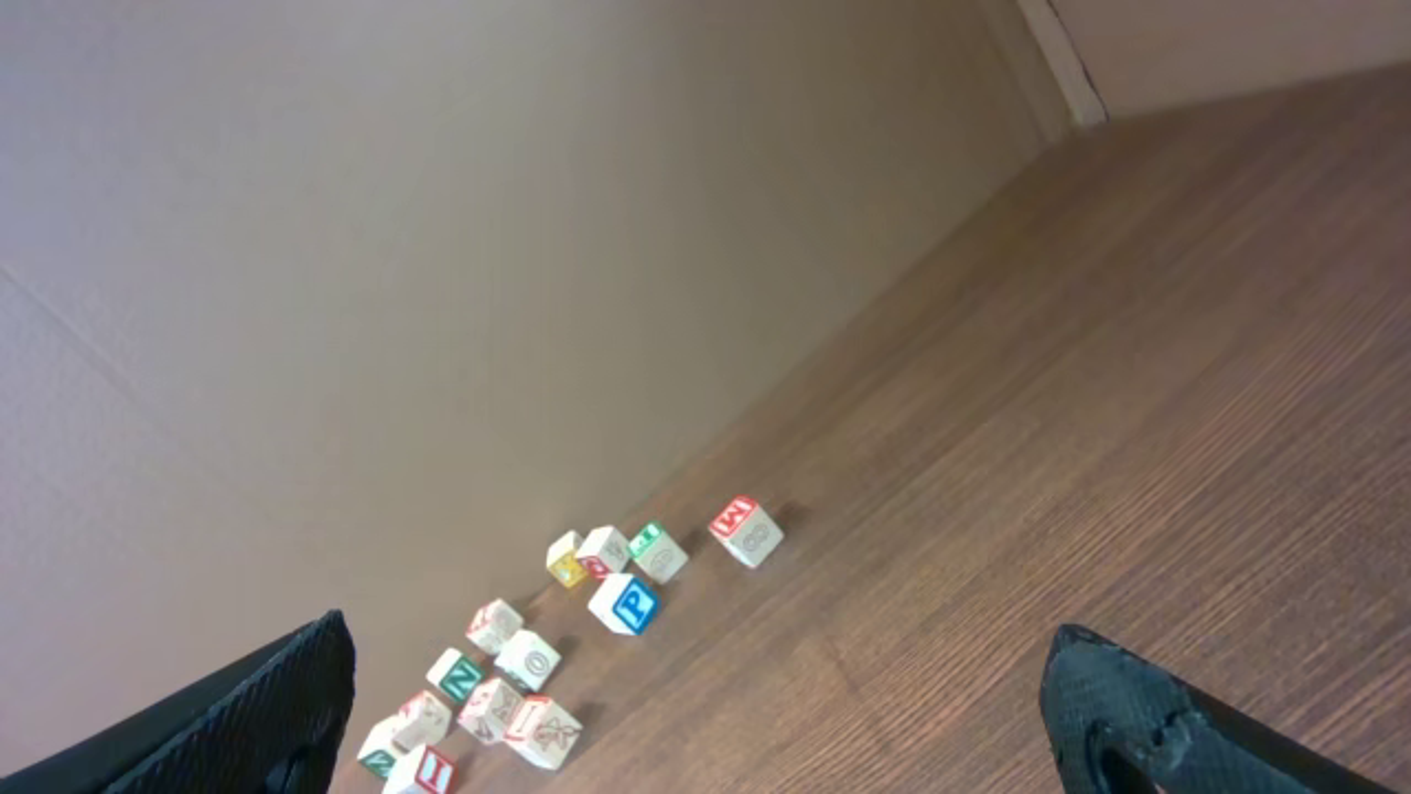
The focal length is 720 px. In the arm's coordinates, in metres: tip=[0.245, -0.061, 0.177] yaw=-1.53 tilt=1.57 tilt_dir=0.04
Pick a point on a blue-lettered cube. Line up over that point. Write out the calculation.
Blue-lettered cube: at (625, 603)
Where the gripper would land: below the picture
Gap right in the picture ≈ -0.199 m
Gap up in the picture ≈ 0.314 m
Picture right, in the arm's axes = (cos(yaw), sin(yaw)) = (cos(-1.53), sin(-1.53)) = (0.041, -0.999)
Picture up, in the arm's axes = (-sin(yaw), cos(yaw)) = (0.999, 0.041)
Move = gap right · picture right + gap up · picture up = -0.199 · (0.041, -0.999) + 0.314 · (0.999, 0.041) = (0.306, 0.212) m
Goal = tip + move = (0.245, -0.061) + (0.306, 0.212) = (0.551, 0.151) m
Distance to move = √(0.306² + 0.212²) = 0.372 m
Lined up before moving (within 0.02 m)? 0.372 ≥ 0.02, so no
